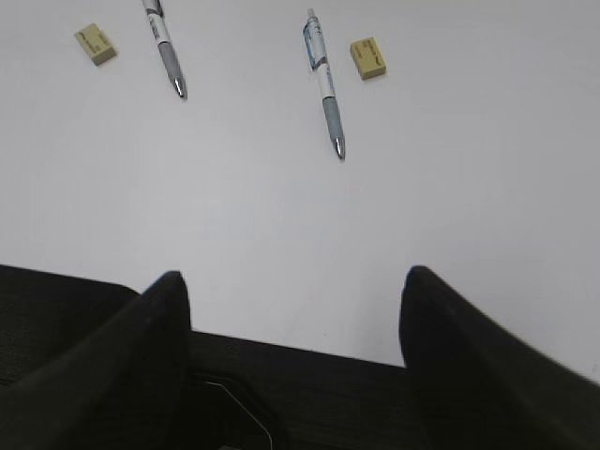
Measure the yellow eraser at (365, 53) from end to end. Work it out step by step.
Physical span ~ 3.4 cm
Endpoints: (360, 40), (375, 76)
Span in the image = sqrt((375 - 360)**2 + (76 - 40)**2) = 39 px
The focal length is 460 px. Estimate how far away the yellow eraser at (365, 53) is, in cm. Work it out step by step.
Distance from the camera = focal length * physical span / span in the image = 460 * 3.4 / 39 = 40.1 cm
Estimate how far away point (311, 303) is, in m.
0.343
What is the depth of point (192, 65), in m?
0.405
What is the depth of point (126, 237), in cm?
36.1
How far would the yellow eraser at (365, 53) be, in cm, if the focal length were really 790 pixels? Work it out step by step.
Distance from the camera = focal length * physical span / span in the image = 790 * 3.4 / 39 = 68.9 cm
